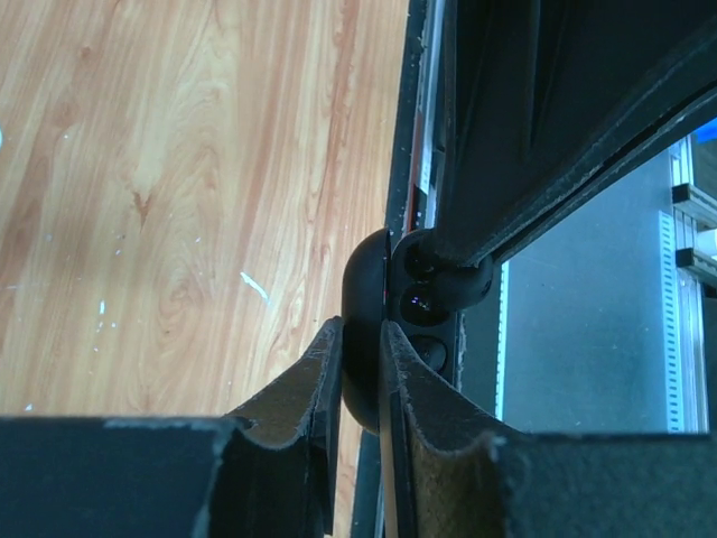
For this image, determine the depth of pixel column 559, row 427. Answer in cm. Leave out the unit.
53.6
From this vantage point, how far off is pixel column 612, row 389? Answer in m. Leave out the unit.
0.600
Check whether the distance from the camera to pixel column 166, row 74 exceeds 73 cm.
no
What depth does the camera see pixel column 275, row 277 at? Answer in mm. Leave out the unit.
386
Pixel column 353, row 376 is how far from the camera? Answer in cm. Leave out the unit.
14.4
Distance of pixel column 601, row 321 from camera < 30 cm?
no
